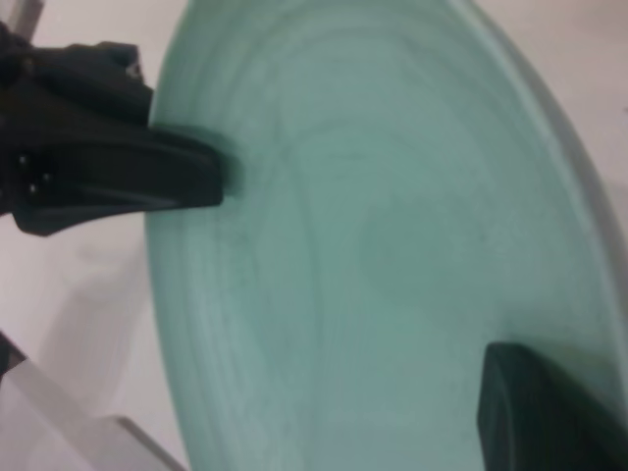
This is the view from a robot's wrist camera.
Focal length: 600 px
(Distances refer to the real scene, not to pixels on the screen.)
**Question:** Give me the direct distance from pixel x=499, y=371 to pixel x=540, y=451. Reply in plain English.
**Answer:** I'd say 27 millimetres.

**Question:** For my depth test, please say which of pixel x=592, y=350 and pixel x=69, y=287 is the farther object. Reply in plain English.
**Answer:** I think pixel x=69, y=287.

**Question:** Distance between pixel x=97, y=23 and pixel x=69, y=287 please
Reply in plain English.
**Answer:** About 275 millimetres.

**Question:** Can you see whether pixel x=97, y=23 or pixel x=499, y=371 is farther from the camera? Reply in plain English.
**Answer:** Pixel x=97, y=23 is further.

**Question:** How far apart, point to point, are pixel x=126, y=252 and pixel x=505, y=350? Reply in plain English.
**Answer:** My estimate is 450 millimetres.

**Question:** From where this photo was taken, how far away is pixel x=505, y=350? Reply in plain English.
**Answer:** It's about 119 millimetres away.

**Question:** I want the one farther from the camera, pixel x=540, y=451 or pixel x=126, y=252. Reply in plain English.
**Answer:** The farther one is pixel x=126, y=252.

